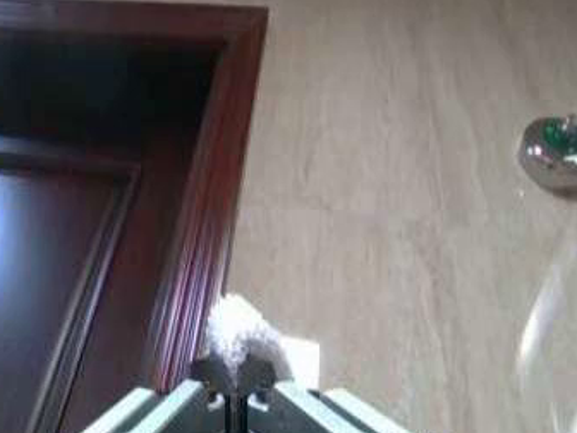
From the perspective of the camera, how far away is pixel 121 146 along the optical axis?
0.924m

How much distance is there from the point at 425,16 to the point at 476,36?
0.284ft

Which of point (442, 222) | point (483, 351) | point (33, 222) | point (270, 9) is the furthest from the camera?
point (270, 9)

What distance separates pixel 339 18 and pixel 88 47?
1.422 feet

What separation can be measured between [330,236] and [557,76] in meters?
0.444

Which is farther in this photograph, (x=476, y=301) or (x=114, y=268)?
(x=114, y=268)

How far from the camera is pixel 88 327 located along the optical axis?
69.9 cm

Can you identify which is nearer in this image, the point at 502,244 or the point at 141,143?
the point at 502,244

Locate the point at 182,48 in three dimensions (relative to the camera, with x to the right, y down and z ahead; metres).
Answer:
(-0.177, -0.209, 0.902)

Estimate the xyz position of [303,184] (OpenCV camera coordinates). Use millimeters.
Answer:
(15, -32, 726)

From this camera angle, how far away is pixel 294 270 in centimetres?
64.3

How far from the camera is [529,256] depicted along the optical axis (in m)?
0.676

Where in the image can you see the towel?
[241, 330]

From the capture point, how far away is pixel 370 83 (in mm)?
866

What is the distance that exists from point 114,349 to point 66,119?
1.338ft

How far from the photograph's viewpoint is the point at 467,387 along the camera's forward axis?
569 millimetres

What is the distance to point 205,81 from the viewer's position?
918 mm

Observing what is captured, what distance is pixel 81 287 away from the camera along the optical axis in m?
0.738
